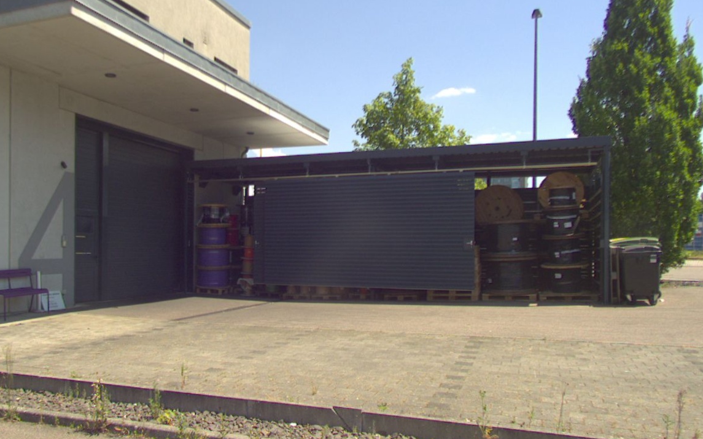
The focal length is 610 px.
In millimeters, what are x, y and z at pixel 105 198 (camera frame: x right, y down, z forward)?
(-5912, -522, 14106)

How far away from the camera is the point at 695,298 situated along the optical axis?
1477cm

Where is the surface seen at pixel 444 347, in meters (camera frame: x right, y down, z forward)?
(1.21, 1.66, 8.33)

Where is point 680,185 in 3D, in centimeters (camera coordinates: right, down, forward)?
(852, -86, 1767)

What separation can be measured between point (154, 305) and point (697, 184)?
14497 millimetres

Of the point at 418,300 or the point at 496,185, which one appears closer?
the point at 418,300

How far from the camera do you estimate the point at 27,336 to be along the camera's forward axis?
8.59 m

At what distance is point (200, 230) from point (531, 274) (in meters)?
8.94

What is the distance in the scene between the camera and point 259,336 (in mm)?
9011

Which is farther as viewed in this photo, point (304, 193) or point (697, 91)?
point (697, 91)

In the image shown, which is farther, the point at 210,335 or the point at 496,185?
the point at 496,185

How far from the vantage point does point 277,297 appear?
1736 centimetres

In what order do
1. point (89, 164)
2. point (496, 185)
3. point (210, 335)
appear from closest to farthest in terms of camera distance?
point (210, 335), point (89, 164), point (496, 185)

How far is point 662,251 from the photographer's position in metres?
13.5

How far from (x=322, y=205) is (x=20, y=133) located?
7367 millimetres

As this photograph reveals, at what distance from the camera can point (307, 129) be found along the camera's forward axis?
1840cm

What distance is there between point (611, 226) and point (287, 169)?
26.2 feet

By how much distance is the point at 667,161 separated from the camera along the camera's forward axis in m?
17.6

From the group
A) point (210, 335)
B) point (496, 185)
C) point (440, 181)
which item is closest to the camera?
point (210, 335)

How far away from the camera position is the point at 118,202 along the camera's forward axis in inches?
578

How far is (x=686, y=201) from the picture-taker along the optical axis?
17.8 m

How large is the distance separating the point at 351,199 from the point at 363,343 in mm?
7340

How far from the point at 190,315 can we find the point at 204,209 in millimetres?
5595
